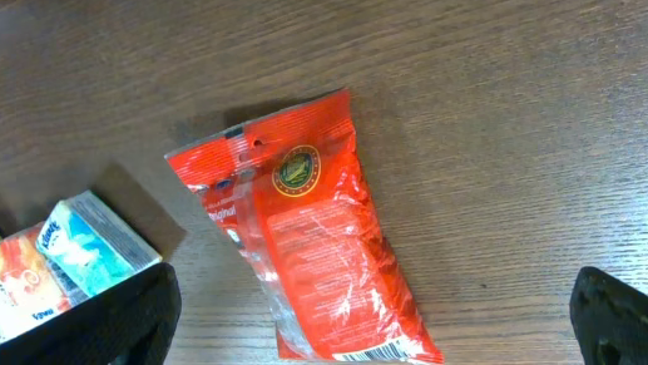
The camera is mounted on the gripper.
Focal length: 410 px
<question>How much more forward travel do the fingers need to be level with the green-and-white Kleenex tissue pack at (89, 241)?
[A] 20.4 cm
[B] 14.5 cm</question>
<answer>[B]</answer>
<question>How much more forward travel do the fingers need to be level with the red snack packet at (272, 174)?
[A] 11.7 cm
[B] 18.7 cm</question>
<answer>[A]</answer>
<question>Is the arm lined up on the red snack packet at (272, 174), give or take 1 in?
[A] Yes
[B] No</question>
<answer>[B]</answer>
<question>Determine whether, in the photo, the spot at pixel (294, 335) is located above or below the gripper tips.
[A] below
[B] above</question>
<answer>[A]</answer>
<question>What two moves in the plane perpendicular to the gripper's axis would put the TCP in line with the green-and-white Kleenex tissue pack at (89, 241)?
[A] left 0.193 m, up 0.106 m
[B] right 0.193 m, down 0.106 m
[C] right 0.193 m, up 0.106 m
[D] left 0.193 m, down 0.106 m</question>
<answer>[D]</answer>
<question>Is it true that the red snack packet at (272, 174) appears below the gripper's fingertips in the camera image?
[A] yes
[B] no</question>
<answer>[B]</answer>
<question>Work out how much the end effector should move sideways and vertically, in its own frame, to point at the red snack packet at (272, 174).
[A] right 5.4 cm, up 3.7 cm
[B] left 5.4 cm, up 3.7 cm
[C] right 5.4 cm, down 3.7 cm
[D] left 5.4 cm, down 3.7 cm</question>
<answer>[D]</answer>
